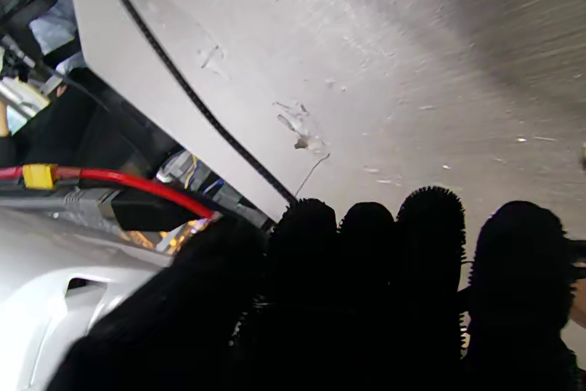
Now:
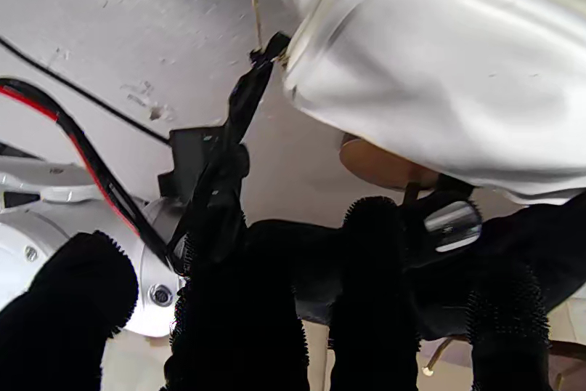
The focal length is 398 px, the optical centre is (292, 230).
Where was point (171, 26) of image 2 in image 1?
[357, 43]
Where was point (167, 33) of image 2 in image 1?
[348, 50]
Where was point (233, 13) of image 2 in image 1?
[458, 41]
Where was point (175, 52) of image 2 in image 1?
[349, 78]
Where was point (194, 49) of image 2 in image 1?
[376, 79]
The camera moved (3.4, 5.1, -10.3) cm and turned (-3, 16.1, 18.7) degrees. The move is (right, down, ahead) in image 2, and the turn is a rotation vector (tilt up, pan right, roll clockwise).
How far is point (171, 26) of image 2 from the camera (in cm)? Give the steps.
Same point in image 1: (357, 43)
Lens distortion: small
With the camera's turn undone = (357, 43) rotated by (3, -16.1, -18.7) degrees = (177, 21)
Shift in x = 177 - 171 = 6 px, too small to triangulate
Estimated depth ~ 31.8 cm
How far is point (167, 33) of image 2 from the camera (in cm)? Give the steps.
Same point in image 1: (348, 50)
Lens distortion: small
With the camera's turn undone = (348, 50) rotated by (3, -16.1, -18.7) degrees = (170, 30)
Shift in x = 170 - 167 = 3 px, too small to triangulate
Estimated depth ~ 32.7 cm
